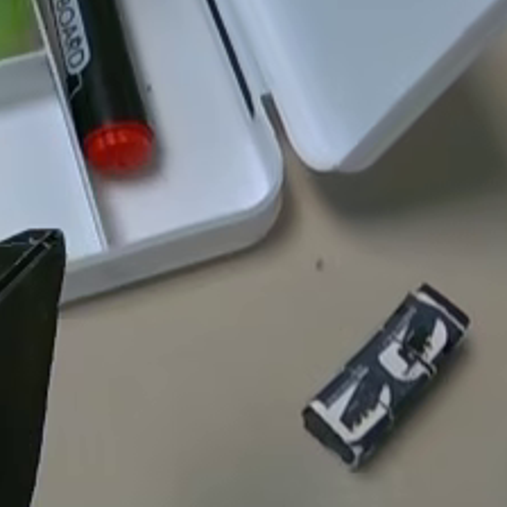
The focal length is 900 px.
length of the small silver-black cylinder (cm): 4
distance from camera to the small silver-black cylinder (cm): 20
